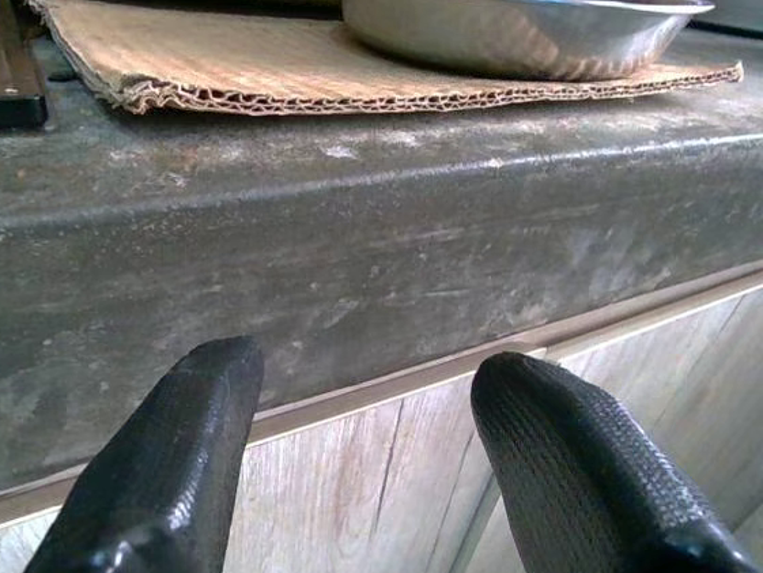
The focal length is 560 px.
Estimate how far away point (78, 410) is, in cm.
14.4
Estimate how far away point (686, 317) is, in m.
0.291
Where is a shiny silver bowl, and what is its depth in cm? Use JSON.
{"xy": [468, 30], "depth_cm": 20.2}
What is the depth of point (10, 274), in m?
0.113
